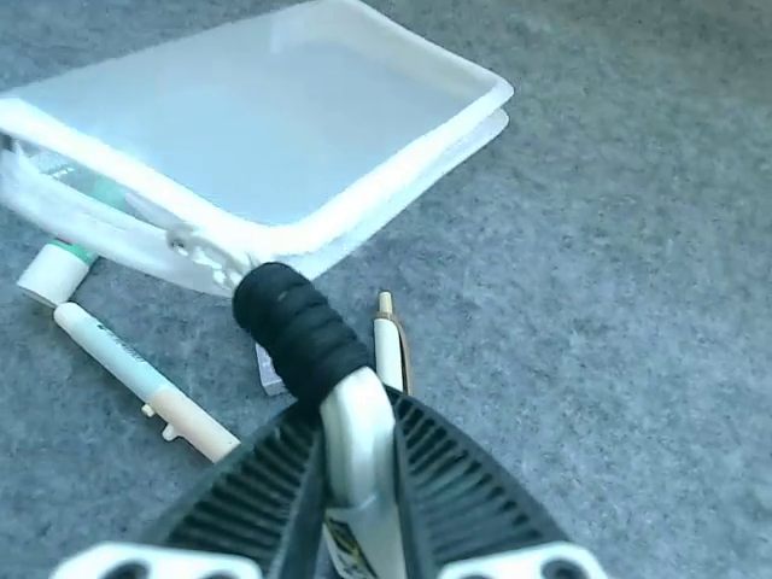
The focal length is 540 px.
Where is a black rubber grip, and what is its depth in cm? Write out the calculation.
Position in the image: (299, 327)
Endpoints: (250, 273), (338, 382)
Span in pixels = sqrt((338 - 250)**2 + (382 - 273)**2) = 140 px
Actual span ~ 2.9 cm
Distance = focal length * actual span / span in pixels = 540 * 2.9 / 140 = 11.2 cm
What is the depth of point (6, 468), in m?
0.211
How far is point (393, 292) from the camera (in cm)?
25.3
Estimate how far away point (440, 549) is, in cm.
8.0
